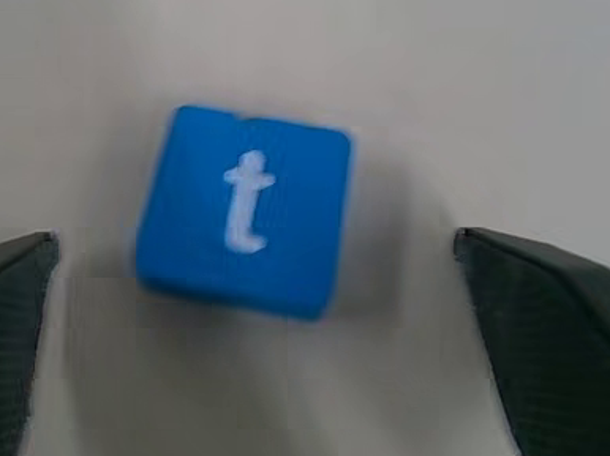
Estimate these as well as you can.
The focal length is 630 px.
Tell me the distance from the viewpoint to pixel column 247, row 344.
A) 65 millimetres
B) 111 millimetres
B
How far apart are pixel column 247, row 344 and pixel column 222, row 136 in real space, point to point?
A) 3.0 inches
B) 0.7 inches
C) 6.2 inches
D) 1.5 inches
D
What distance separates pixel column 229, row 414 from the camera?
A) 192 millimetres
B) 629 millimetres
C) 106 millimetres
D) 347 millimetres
C
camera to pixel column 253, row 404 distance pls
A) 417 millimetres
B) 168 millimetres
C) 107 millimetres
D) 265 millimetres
C
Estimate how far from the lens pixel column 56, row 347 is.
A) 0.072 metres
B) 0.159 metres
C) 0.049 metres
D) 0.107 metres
D
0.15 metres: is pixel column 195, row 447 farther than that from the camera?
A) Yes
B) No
B
